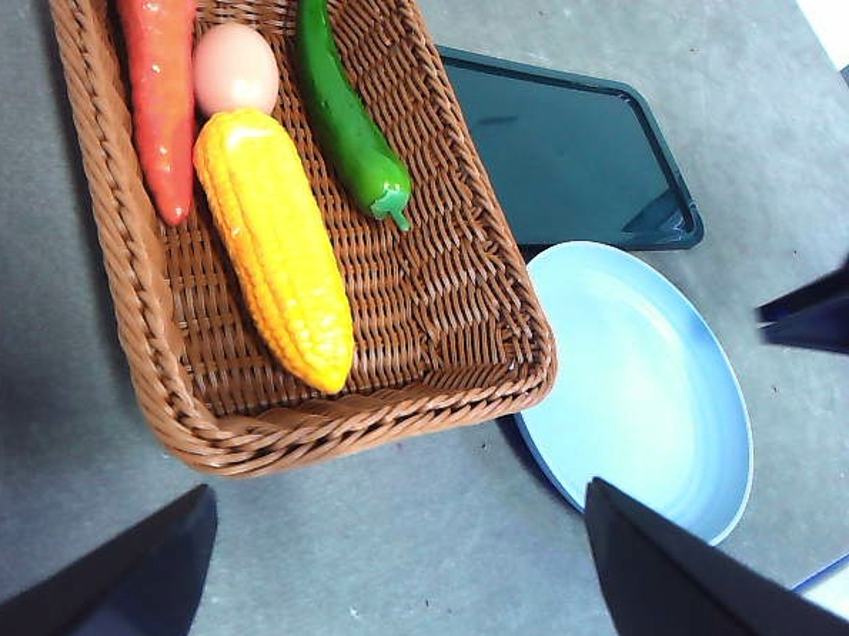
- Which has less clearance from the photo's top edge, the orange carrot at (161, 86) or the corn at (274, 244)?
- The orange carrot.
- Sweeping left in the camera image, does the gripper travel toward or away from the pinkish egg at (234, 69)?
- Toward.
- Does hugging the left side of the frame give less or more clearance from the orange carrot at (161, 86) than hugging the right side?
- Less.
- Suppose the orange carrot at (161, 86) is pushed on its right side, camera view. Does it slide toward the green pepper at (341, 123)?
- No.
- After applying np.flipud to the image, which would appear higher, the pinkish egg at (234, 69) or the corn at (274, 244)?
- The corn.
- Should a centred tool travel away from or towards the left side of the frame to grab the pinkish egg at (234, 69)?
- Towards.
